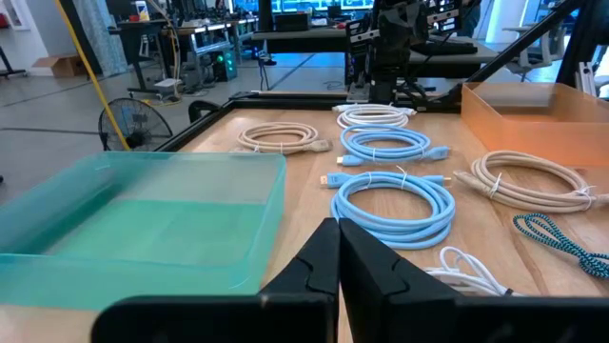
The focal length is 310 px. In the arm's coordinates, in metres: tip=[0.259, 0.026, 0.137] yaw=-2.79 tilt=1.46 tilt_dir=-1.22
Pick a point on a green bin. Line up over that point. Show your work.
Green bin: pixel (144, 224)
Going straight down, the gripper lands: below the picture
Error right in the picture ≈ -0.210 m
Error up in the picture ≈ 0.211 m
Picture right, in the arm's axes = (cos(yaw), sin(yaw)) = (cos(-2.79), sin(-2.79)) = (-0.939, -0.344)
Picture up, in the arm's axes = (-sin(yaw), cos(yaw)) = (0.344, -0.939)
Move = error right × picture right + error up × picture up = -0.210 × (-0.939, -0.344) + 0.211 × (0.344, -0.939) = (0.270, -0.126) m
Goal = tip + move = (0.259, 0.026) + (0.270, -0.126) = (0.529, -0.100) m
Length of the move = √(0.270² + (-0.126)²) = 0.298 m
Already lined up (within 0.02 m)? 0.298 ≥ 0.02, so no
